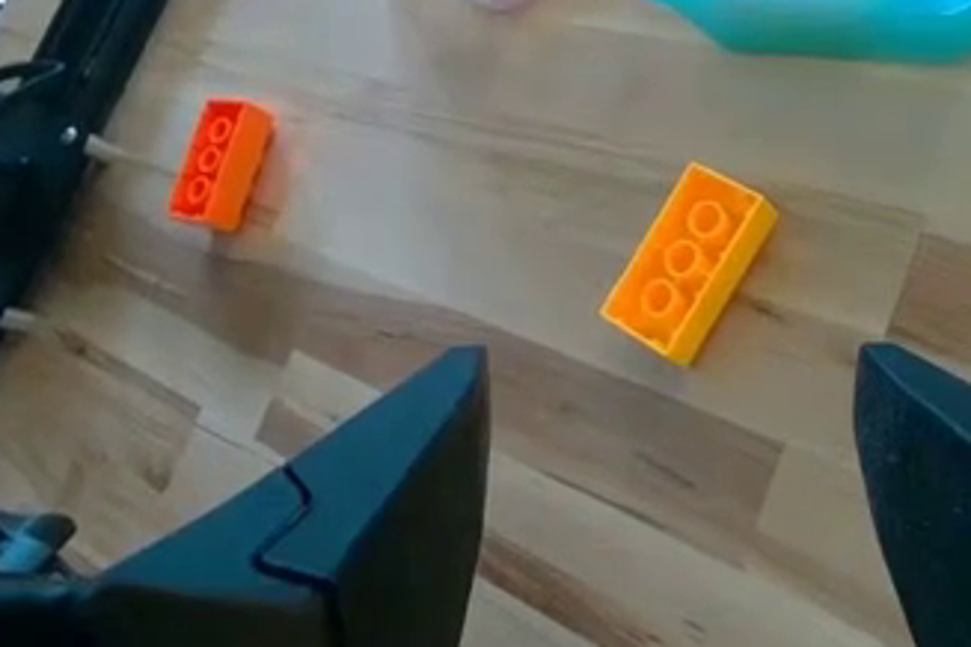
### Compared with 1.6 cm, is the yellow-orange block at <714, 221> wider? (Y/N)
Y.

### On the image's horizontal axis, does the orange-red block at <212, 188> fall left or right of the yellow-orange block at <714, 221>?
left

